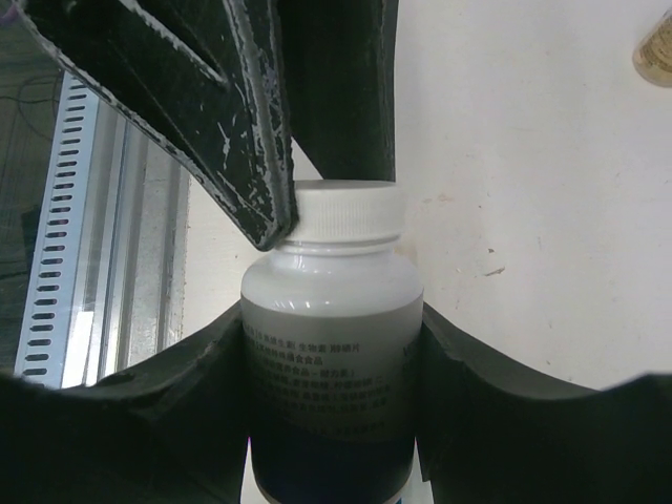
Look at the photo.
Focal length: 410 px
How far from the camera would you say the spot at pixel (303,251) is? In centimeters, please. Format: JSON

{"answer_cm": 9.7}

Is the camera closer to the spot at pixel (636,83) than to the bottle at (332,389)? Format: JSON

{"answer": false}

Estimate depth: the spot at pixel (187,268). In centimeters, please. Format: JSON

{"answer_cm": 31.1}

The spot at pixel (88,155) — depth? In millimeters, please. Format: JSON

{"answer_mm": 347}

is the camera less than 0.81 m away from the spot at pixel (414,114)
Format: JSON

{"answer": true}

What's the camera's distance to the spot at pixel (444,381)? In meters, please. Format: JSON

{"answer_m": 0.091}

